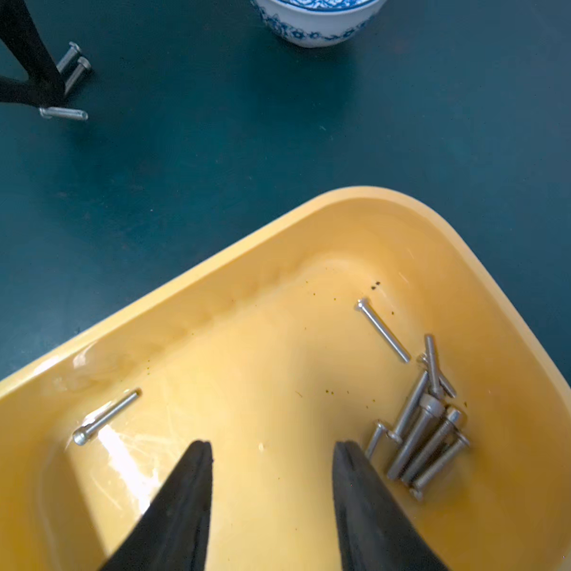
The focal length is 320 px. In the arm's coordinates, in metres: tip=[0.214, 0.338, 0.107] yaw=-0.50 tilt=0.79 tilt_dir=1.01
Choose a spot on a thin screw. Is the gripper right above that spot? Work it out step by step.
Thin screw: pixel (452, 423)
Going straight down, the gripper lands at: (254, 429)
Offset right in the picture ≈ 0.113 m
Offset up in the picture ≈ 0.005 m
Picture right, in the arm's axes = (cos(yaw), sin(yaw)) = (cos(-0.50), sin(-0.50)) = (0.878, -0.479)
Picture up, in the arm's axes = (-sin(yaw), cos(yaw)) = (0.479, 0.878)
Move = offset right * picture right + offset up * picture up = 0.113 * (0.878, -0.479) + 0.005 * (0.479, 0.878) = (0.102, -0.050) m
Target = tip + move = (0.214, 0.338) + (0.102, -0.050) = (0.316, 0.288) m
Distance to move = sqrt(0.102^2 + (-0.050)^2) = 0.114 m
Lined up (within 0.02 m)? 0.114 >= 0.02, so no
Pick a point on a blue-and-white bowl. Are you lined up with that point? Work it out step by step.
Blue-and-white bowl: pixel (312, 22)
Going straight down, the gripper lands at: (254, 429)
Offset right in the picture ≈ 0.031 m
Offset up in the picture ≈ 0.235 m
Picture right, in the arm's axes = (cos(yaw), sin(yaw)) = (cos(-0.50), sin(-0.50)) = (0.878, -0.479)
Picture up, in the arm's axes = (-sin(yaw), cos(yaw)) = (0.479, 0.878)
Move = offset right * picture right + offset up * picture up = 0.031 * (0.878, -0.479) + 0.235 * (0.479, 0.878) = (0.140, 0.191) m
Target = tip + move = (0.214, 0.338) + (0.140, 0.191) = (0.354, 0.529) m
Distance to move = sqrt(0.140^2 + 0.191^2) = 0.237 m
Lined up (within 0.02 m)? 0.237 >= 0.02, so no
